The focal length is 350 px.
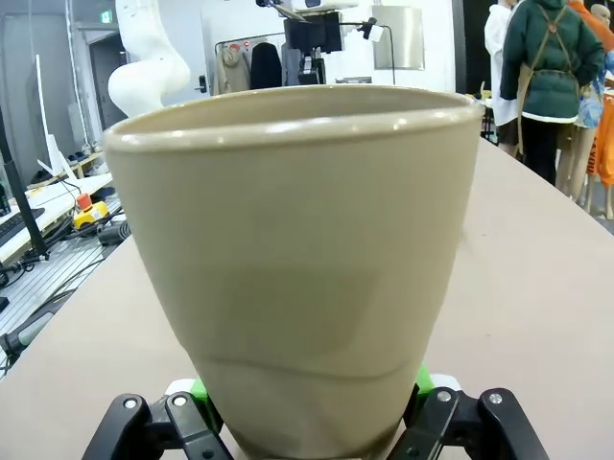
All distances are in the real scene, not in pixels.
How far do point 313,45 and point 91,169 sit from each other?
3289 millimetres

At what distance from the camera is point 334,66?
362.9 centimetres

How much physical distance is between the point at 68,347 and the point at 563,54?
2.065m

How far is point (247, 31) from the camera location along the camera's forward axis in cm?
349.5

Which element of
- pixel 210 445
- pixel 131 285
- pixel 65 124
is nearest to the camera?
pixel 210 445

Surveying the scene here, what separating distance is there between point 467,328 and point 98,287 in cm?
33.8

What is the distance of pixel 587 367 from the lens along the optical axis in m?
0.165

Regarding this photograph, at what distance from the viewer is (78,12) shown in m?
2.798

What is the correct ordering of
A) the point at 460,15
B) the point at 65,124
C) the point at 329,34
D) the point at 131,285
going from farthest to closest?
the point at 460,15 → the point at 65,124 → the point at 329,34 → the point at 131,285

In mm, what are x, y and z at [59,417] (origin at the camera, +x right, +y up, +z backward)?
(-167, -118, -172)

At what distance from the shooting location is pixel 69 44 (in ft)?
8.414

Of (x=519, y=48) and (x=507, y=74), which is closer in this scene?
(x=519, y=48)

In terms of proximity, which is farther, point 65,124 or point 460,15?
point 460,15

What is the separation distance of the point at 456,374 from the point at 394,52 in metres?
4.100

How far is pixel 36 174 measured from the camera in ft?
7.731

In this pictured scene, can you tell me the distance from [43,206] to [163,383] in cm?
105.2

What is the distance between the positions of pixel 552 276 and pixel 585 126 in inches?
78.91

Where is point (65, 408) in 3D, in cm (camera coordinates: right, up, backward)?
(-16.6, -11.4, -17.9)

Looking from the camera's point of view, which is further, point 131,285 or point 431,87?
point 431,87

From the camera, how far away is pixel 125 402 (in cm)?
8.9

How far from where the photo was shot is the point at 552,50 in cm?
122.4

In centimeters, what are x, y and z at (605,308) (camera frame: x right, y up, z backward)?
(24.3, -5.3, -20.5)

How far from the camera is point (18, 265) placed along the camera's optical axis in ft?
1.822
